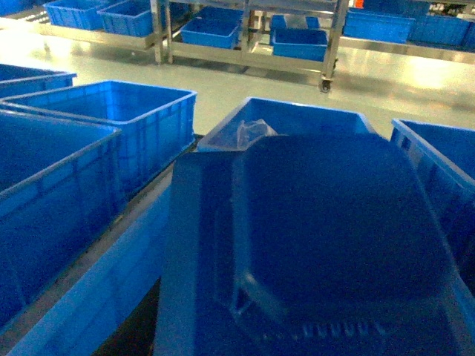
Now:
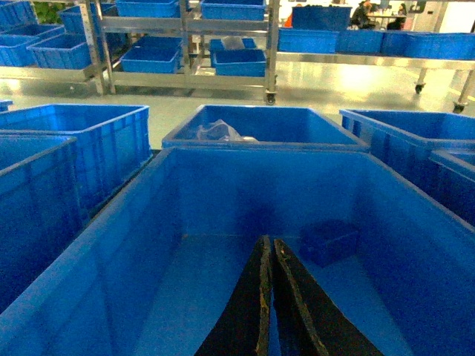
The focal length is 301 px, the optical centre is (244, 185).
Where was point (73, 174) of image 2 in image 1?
[115, 164]
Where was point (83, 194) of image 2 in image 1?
[124, 178]
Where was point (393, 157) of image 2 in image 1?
[436, 189]
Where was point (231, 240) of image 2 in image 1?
hidden
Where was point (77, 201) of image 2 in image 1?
[116, 188]
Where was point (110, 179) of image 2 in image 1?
[151, 165]
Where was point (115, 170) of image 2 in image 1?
[156, 156]
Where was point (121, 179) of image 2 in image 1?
[160, 164]
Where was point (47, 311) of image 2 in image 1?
[61, 335]
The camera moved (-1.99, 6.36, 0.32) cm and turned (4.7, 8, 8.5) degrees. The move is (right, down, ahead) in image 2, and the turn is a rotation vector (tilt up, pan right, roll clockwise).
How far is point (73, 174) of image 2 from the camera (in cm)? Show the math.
In image 1: (115, 164)
Lens distortion: small
Without the rotation = (115, 164) rotated by (-4.7, -8, -8.5) degrees = (62, 212)
Disparity in y = 212 - 174 = 38 px
Pixels from centre = 212 - 185 = 27 px
Depth = (focal length · move down - pixels from centre · move ahead) / disparity = (301 · 6.36 - 27 · 0.32) / 38 = (1914.36 - 8.64) / 38 = 1905.72 / 38 = 50.2 cm
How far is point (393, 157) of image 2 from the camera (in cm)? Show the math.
In image 1: (436, 189)
Lens distortion: small
Without the rotation = (436, 189) rotated by (-4.7, -8, -8.5) degrees = (382, 189)
Disparity in y = 189 - 157 = 32 px
Pixels from centre = 189 - 185 = 4 px
Depth = (focal length · move down - pixels from centre · move ahead) / disparity = (301 · 6.36 - 4 · 0.32) / 32 = (1914.36 - 1.28) / 32 = 1913.08 / 32 = 59.8 cm
